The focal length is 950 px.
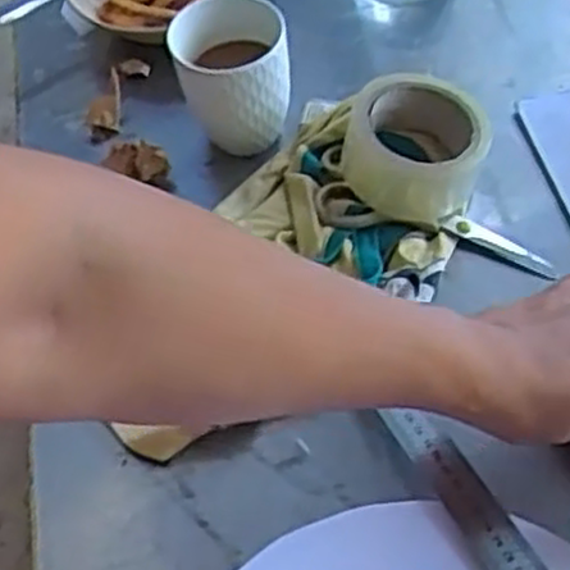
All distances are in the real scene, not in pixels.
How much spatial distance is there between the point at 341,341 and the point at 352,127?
32.5 cm

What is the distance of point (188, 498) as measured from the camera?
1.946 feet

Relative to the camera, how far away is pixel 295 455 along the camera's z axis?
601 millimetres

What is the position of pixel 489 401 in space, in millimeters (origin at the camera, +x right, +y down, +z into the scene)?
(100, 57, 461)

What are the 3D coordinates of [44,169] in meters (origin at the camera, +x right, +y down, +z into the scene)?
(-0.077, -0.037, 0.309)

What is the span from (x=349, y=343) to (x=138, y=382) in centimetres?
9.6

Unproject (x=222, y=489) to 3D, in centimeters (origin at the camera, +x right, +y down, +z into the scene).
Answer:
(-3.8, 12.7, 59.5)

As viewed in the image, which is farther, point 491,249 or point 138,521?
point 491,249

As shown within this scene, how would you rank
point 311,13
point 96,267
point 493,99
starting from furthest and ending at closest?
1. point 311,13
2. point 493,99
3. point 96,267

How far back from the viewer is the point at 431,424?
57.4 cm

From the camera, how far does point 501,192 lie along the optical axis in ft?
2.36

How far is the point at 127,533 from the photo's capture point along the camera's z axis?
58.3 cm

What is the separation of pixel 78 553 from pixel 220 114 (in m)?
0.32

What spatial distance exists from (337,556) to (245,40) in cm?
38.7

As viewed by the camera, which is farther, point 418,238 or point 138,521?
point 418,238

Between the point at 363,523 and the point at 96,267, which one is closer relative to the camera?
the point at 96,267

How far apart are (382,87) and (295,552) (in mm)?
340

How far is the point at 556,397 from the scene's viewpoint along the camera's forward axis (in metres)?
0.49

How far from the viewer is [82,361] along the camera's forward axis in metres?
0.33

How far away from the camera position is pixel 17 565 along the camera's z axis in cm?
135.0

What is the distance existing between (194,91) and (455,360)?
0.35 m

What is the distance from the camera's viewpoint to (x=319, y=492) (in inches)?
23.02

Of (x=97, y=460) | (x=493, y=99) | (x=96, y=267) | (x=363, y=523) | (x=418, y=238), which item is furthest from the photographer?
(x=493, y=99)
